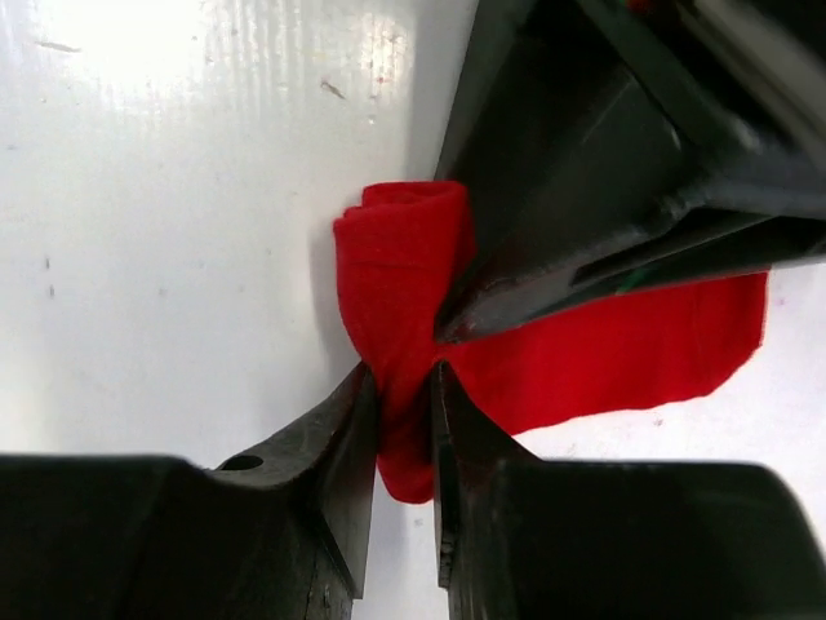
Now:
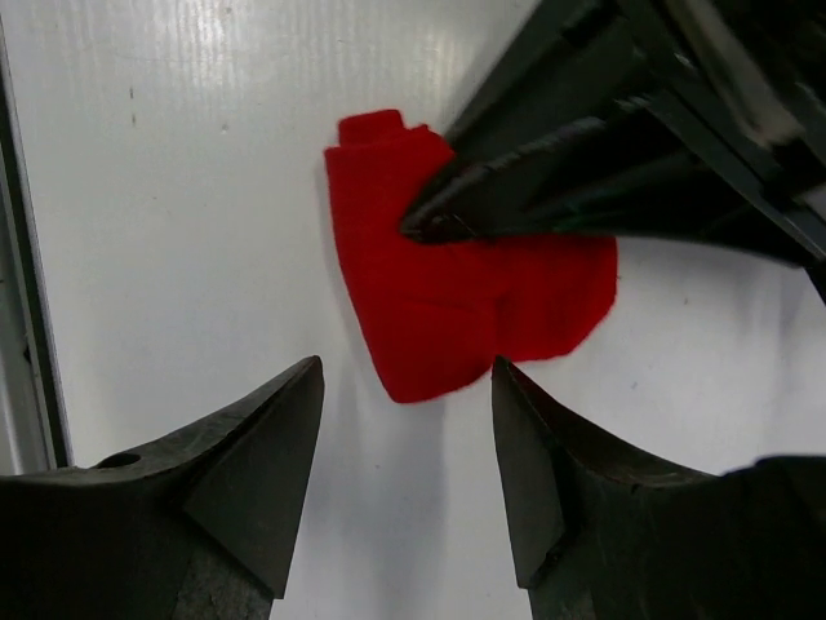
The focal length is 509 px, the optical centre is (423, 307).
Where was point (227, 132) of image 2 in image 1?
[166, 298]
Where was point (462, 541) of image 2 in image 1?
out of view
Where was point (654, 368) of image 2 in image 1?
hidden
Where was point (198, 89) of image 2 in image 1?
[128, 254]
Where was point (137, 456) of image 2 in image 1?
on the gripper
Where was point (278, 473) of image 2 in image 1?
on the gripper
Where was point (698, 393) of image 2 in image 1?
hidden
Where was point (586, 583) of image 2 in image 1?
on the gripper
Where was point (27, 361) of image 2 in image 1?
out of view
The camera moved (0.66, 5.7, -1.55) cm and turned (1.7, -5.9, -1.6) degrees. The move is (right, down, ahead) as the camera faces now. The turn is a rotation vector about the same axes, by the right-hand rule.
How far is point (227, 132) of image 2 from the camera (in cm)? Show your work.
Match in image 1: (166, 298)
Lens distortion: small
With the camera's turn undone = (166, 298) rotated by (-1.7, 5.9, 1.6) degrees = (229, 307)
Parallax in y = 307 - 132 = 175 px
Pixels from centre = 307 - 307 = 0 px
Depth = (focal length × move down - pixels from centre × move ahead) / parallax = (509 × 5.7 - 0 × (-1.55)) / 175 = (2901.3 - 0) / 175 = 2901.3 / 175 = 16.6 cm
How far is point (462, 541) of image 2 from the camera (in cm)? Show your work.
Match in image 1: out of view, so can't triangulate
Depth by eye ≈ 21.6 cm
